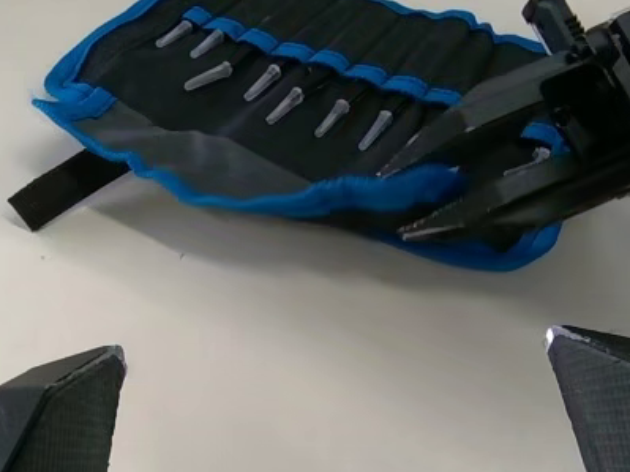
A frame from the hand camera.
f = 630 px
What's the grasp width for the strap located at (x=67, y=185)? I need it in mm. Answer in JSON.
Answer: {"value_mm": 17}
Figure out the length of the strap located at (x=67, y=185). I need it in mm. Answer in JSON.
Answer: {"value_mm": 41}
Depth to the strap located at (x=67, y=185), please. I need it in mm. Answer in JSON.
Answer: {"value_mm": 239}
